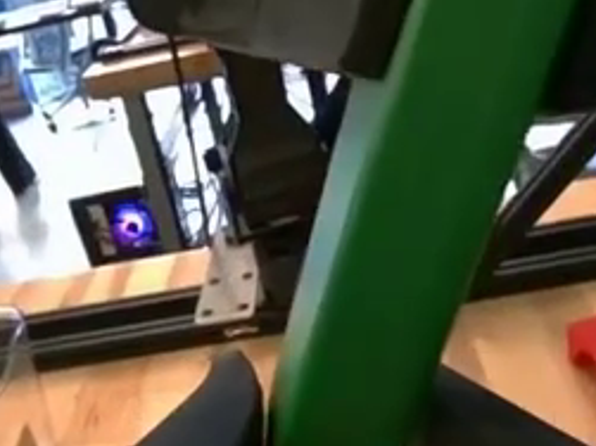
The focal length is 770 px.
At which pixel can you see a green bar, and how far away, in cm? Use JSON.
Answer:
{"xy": [445, 138], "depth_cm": 7.3}

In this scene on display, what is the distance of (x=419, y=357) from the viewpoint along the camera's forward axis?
8.1 centimetres

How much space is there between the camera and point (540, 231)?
0.646 meters

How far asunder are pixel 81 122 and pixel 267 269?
3540 millimetres

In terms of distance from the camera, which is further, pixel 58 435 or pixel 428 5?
pixel 58 435

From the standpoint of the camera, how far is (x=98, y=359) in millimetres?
635

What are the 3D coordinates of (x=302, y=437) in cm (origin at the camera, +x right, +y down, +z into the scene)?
(0.0, 2.3, 8.3)

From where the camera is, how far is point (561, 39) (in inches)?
2.82

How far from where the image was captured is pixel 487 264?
59.8 centimetres

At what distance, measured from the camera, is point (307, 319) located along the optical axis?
84mm

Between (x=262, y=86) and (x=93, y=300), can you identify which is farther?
(x=93, y=300)

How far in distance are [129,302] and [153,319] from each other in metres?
0.030

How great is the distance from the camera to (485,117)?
0.238 feet

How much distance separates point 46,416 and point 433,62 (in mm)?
561

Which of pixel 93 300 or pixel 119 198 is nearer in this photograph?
pixel 93 300

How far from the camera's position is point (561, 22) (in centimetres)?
7.1

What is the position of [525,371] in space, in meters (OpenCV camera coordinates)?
(0.152, 0.100, 0.518)

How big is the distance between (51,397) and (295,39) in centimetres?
57.0
